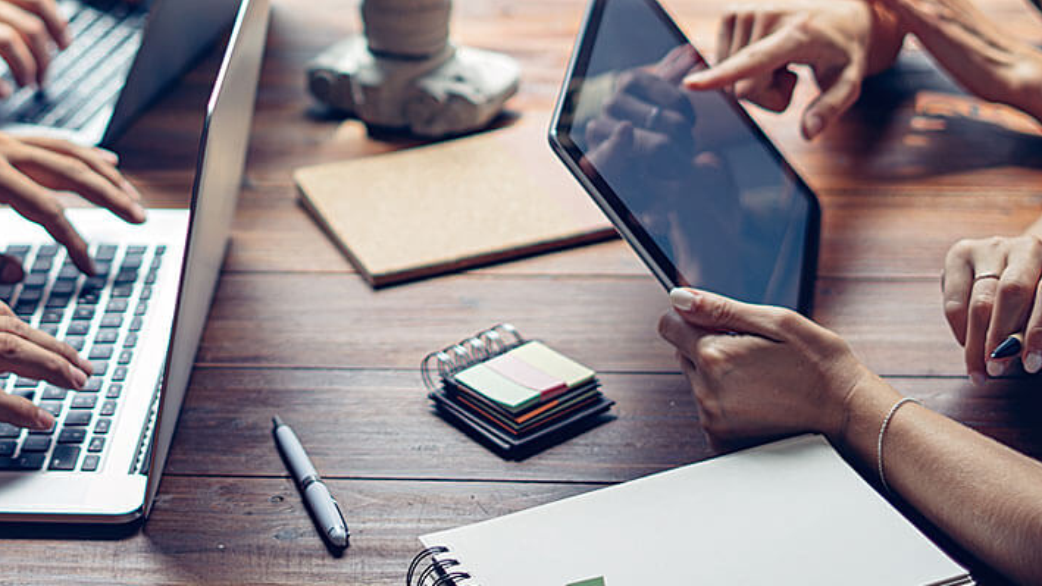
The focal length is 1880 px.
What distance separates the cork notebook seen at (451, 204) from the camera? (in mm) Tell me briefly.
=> About 1231 millimeters.
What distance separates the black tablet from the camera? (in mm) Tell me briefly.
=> About 1113 millimeters.
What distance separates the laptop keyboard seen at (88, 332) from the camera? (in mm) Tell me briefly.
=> About 1095 millimeters.
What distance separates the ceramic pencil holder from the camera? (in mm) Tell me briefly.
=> About 1313 millimeters.
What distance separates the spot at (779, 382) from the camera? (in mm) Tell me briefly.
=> About 1001 millimeters.
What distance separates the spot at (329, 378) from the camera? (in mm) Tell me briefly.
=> About 1082 millimeters.
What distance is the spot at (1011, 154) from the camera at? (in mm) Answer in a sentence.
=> The depth is 1281 millimeters.
